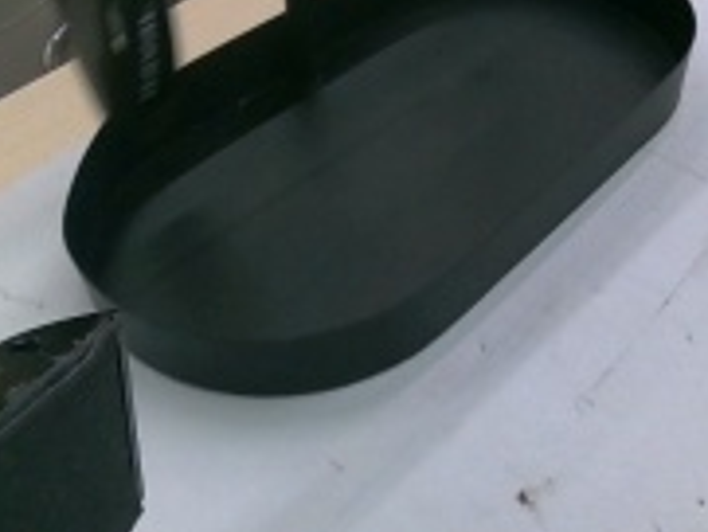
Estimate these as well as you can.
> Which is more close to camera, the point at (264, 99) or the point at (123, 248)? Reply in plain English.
The point at (123, 248) is closer to the camera.
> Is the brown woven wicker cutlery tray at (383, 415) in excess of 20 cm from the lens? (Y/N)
This image doesn't seem to have a brown woven wicker cutlery tray in it.
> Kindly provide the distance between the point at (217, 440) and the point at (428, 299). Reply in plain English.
They're about 8.0 cm apart.
